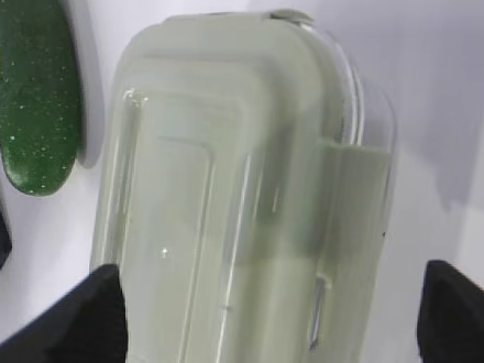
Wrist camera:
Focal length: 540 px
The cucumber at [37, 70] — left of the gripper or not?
Yes.
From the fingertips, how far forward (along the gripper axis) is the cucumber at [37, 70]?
202 millimeters or so.
